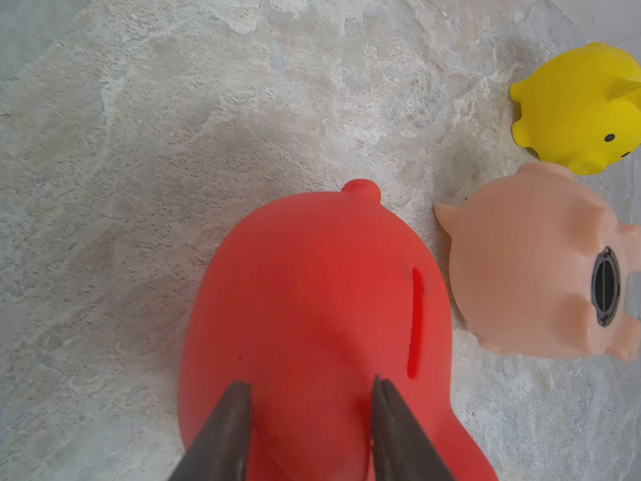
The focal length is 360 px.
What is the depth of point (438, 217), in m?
0.269
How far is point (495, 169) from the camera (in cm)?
33.7
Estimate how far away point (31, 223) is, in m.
0.142
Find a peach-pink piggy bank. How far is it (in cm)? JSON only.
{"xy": [544, 251], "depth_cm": 19.9}
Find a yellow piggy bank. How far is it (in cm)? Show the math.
Location: (587, 100)
Edges: (558, 56), (611, 163)
Size in the image = √((611 - 558)² + (163 - 56)²) = 119 px
True size ≈ 10.8 cm
Depth = focal length × true size / size in the image = 360 × 10.8 / 119 = 32.7 cm
